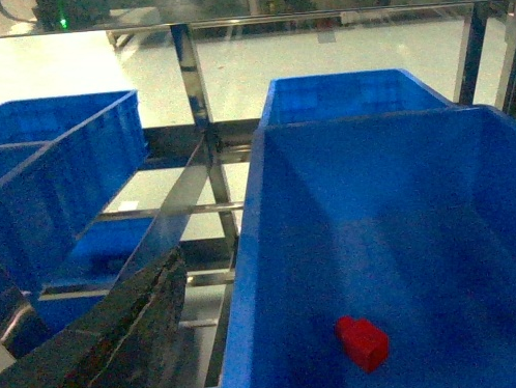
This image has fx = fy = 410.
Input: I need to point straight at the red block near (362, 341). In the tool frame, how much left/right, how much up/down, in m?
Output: 0.033 metres to the right, then 0.286 metres down.
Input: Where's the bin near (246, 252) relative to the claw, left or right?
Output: Left.
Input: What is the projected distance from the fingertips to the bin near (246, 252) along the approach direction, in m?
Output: 0.183 metres.
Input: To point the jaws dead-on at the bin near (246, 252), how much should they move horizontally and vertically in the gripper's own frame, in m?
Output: 0.070 metres to the left, then 0.160 metres down.
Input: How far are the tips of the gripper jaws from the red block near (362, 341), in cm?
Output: 34.7 centimetres.
